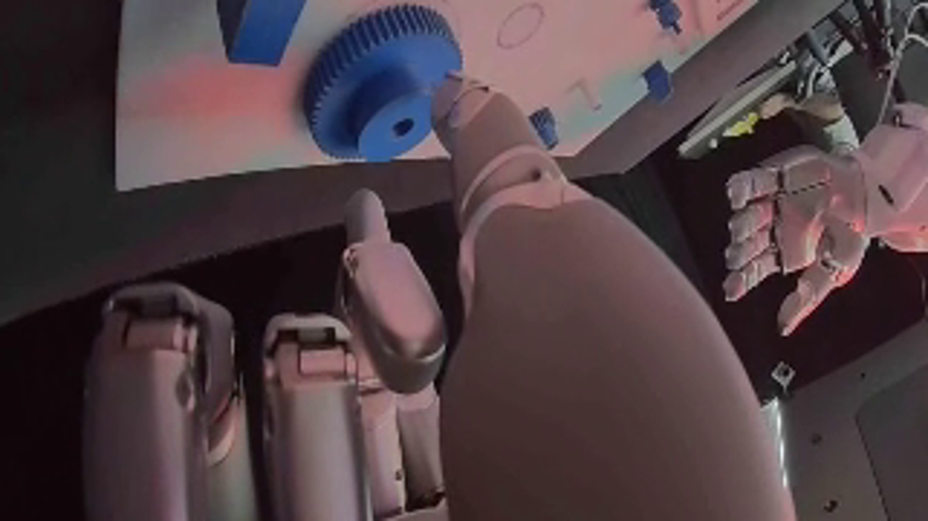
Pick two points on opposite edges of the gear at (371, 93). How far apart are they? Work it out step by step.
Physical size ≈ 5.3 cm
Opposite edges: (340, 157), (415, 7)
Apparent size = √((415 − 340)² + (157 − 7)²) = 168 px
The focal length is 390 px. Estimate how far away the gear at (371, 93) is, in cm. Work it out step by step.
Depth = focal length × physical size / apparent size = 390 × 5.3 / 168 = 12.3 cm
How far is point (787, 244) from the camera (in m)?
0.302
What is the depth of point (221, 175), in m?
0.137
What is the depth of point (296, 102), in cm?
12.9
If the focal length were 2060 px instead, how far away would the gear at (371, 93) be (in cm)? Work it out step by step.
Depth = focal length × physical size / apparent size = 2060 × 5.3 / 168 = 65.0 cm
